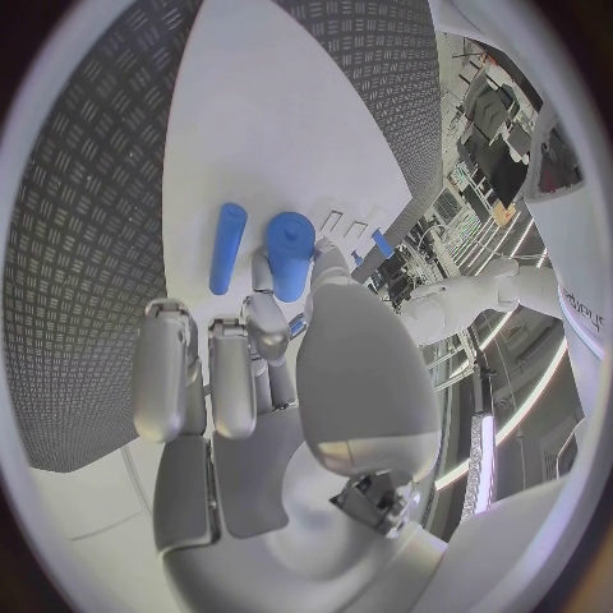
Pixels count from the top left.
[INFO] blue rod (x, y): (226, 247)
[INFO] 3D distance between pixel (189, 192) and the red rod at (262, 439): Red rod not visible.
